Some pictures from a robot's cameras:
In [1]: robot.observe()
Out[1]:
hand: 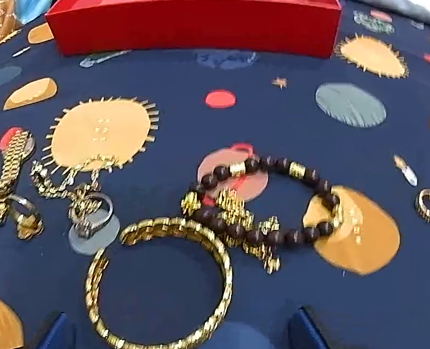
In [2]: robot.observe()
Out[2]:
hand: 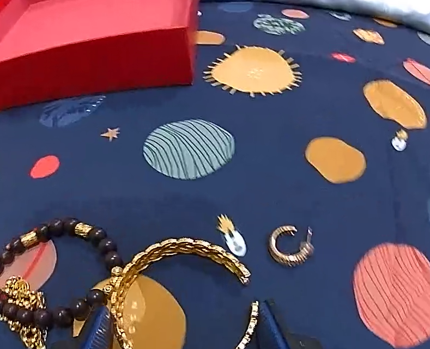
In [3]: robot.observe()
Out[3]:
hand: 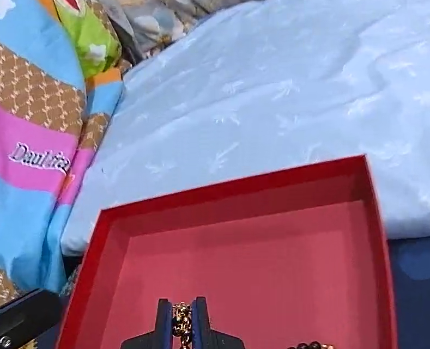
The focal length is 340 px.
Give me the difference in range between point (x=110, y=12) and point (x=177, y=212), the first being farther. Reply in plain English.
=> It's 55.1 centimeters farther away.
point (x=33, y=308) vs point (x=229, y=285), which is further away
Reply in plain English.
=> Point (x=229, y=285) is the more distant one.
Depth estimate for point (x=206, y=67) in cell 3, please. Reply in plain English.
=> Roughly 65.5 centimeters.
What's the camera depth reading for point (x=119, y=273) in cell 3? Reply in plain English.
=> It's 30.7 centimeters away.
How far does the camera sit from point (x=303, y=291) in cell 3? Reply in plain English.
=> I'd estimate 22.4 centimeters.
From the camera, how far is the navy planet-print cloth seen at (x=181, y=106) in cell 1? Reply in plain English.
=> Estimated at 20.8 centimeters.
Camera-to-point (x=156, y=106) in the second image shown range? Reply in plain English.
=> Estimated at 21.6 centimeters.
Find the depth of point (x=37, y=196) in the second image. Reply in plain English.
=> Roughly 16.7 centimeters from the viewpoint.
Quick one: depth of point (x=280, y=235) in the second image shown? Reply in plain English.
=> It's 14.4 centimeters away.
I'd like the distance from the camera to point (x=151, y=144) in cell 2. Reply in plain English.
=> Looks like 19.0 centimeters.
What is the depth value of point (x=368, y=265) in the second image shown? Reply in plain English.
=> Point (x=368, y=265) in the second image shown sits about 13.2 centimeters away.
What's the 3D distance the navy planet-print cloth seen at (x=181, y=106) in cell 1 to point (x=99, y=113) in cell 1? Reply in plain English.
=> Close to 5.2 centimeters.
